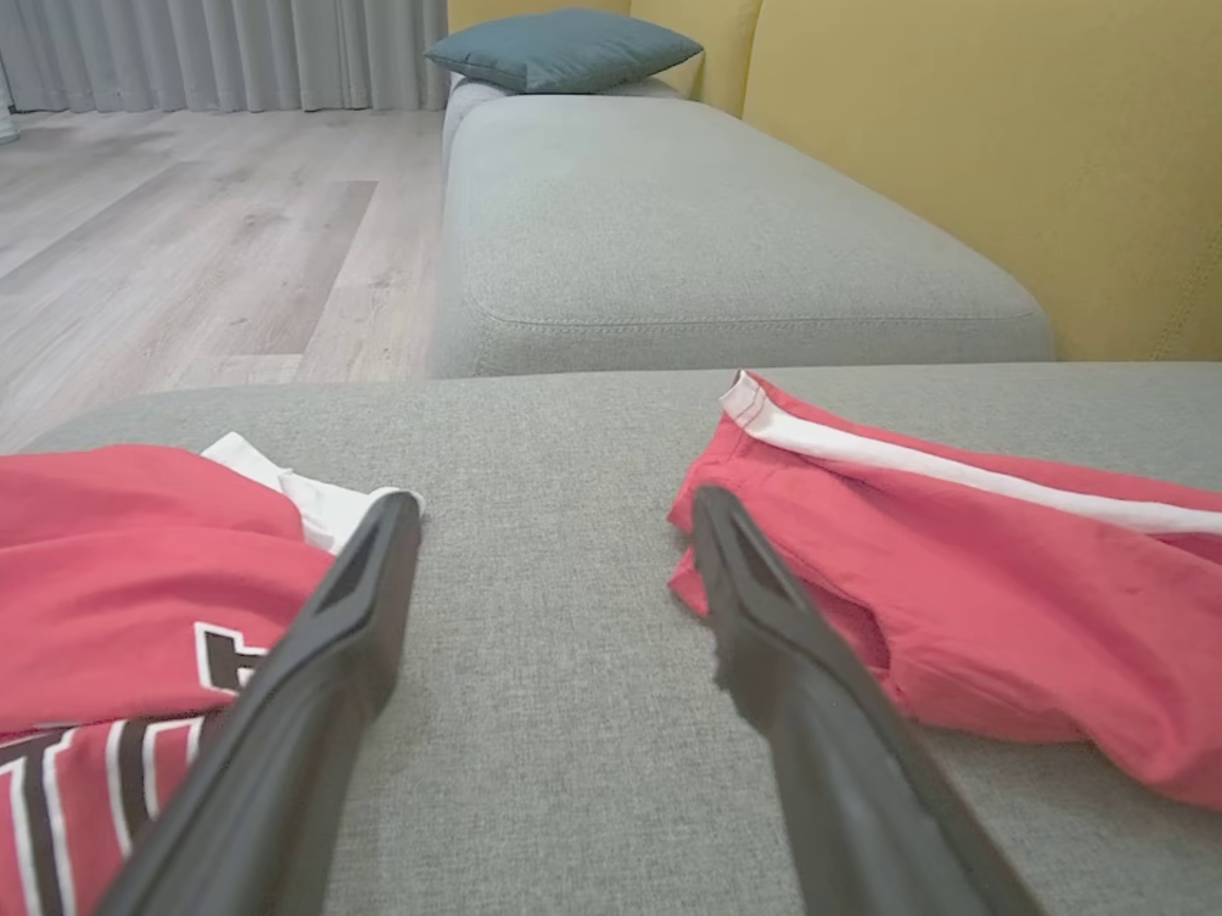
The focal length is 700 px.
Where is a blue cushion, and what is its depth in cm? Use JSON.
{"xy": [567, 50], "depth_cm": 148.3}
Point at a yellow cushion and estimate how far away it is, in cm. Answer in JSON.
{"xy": [1142, 86], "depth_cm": 57.4}
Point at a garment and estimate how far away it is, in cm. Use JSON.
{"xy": [1218, 632], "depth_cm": 18.9}
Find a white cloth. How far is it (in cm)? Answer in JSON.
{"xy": [330, 507], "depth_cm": 27.6}
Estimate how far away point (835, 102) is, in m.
1.09
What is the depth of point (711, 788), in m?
0.19
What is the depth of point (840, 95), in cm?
107.3
